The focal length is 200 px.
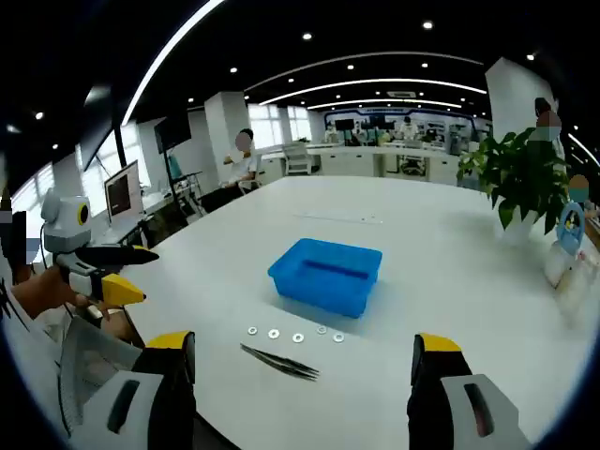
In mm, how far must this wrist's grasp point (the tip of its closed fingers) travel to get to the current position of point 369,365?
146

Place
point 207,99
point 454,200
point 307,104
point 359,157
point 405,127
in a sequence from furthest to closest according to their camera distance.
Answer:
point 307,104 > point 405,127 > point 207,99 > point 359,157 > point 454,200

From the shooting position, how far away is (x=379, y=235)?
44.5 cm

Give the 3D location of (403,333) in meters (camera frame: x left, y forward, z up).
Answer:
(-0.140, 0.228, -0.132)

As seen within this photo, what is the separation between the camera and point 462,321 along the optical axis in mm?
211

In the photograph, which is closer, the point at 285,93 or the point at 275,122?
the point at 285,93

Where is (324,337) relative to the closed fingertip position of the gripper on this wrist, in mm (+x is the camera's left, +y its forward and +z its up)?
(-27, 124, -74)

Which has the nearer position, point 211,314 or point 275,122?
point 211,314

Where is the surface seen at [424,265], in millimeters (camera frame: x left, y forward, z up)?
(-237, 333, -53)

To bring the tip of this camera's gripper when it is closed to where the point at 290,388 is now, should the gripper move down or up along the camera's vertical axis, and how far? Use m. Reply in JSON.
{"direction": "down", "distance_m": 0.119}

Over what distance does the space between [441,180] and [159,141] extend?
3.17 metres

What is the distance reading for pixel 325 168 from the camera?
2691 mm

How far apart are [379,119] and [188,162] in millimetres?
4650

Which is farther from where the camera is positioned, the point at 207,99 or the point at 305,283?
the point at 207,99

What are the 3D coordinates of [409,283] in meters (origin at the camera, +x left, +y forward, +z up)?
(-0.186, 0.305, -0.079)

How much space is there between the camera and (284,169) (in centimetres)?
297.5

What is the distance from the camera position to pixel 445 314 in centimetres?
23.1

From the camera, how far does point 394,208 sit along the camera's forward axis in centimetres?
55.8

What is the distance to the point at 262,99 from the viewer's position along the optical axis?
158.23 inches

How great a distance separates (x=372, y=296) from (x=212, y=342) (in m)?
0.26

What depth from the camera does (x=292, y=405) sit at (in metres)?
0.17

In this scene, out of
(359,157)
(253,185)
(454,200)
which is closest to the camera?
(454,200)

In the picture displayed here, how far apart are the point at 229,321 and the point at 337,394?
202mm

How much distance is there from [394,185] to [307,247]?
1.806 ft

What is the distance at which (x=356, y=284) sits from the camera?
323 mm

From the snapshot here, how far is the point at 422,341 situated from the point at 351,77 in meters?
4.89

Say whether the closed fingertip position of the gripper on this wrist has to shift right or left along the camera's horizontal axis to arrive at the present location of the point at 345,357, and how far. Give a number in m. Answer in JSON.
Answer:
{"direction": "right", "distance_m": 0.050}
